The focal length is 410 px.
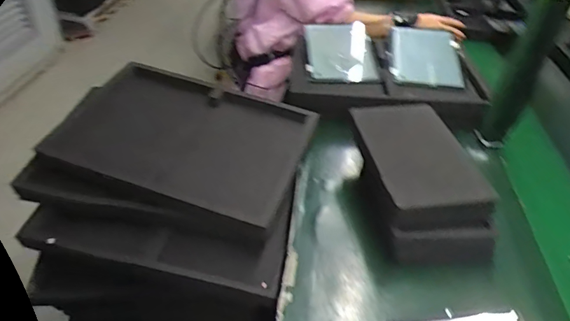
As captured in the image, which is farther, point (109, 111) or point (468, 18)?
point (468, 18)

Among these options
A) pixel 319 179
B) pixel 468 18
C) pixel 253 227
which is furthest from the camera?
pixel 468 18

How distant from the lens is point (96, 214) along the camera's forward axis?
0.702 meters

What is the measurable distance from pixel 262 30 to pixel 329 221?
857mm

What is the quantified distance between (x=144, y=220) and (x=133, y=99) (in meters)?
0.278

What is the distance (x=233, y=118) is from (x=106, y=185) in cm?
27.3

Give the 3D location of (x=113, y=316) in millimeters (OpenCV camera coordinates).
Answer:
(-333, 302, 793)

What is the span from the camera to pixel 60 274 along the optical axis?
716 millimetres

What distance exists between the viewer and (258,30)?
1354mm

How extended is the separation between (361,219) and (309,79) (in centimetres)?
37.2

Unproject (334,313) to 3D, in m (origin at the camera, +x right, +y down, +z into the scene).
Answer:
(0.068, 0.207, 0.554)

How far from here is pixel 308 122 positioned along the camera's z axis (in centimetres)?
79.7

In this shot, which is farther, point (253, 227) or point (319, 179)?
point (319, 179)

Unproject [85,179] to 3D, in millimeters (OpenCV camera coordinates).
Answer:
(-343, 32, 702)

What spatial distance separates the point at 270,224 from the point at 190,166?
0.202 meters

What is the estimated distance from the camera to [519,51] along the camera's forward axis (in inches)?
27.94

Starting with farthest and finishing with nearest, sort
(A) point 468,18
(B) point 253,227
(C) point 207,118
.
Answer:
(A) point 468,18
(C) point 207,118
(B) point 253,227

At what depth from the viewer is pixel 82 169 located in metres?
0.705

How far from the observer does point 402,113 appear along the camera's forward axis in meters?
0.706

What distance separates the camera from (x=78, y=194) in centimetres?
70.5

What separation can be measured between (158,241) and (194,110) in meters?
0.276

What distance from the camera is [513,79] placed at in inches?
28.59
